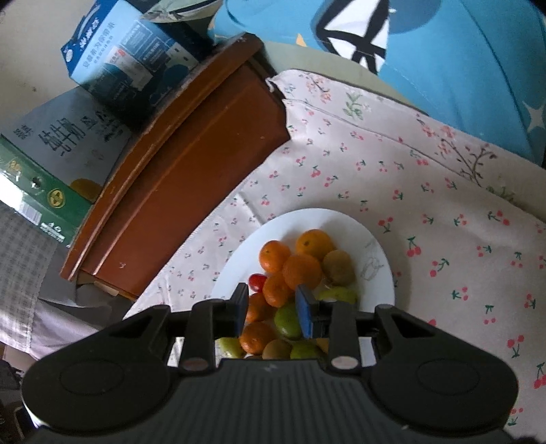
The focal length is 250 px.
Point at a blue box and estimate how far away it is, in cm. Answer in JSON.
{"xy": [126, 59], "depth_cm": 36.2}
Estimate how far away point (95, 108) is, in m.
0.409
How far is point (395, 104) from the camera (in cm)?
14.4
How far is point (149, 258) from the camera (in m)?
0.399
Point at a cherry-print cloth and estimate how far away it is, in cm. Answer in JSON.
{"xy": [442, 198], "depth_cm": 17.2}
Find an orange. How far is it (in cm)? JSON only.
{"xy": [273, 253], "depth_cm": 24.2}
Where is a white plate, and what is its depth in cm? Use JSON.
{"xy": [374, 289], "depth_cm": 17.8}
